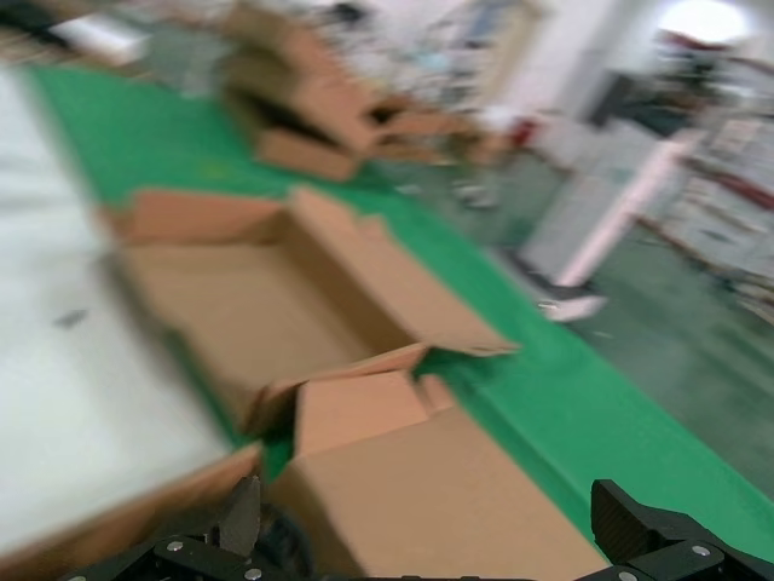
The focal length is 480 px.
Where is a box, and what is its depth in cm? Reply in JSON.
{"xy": [283, 142], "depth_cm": 75.6}
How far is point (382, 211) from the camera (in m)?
0.831
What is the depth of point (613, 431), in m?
0.580
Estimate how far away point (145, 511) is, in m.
0.227
